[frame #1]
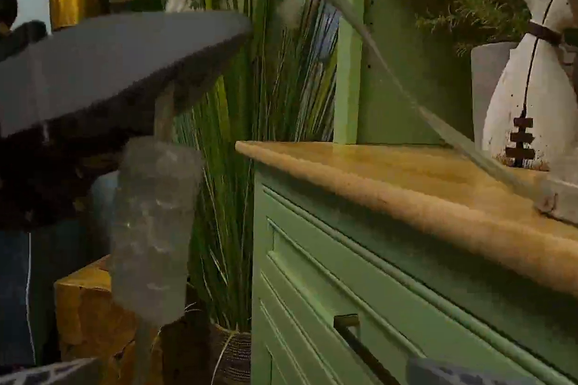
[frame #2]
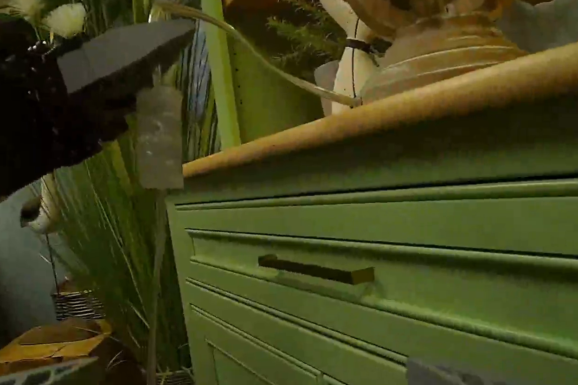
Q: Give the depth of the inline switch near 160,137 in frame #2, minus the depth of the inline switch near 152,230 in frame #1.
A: 12.9 cm
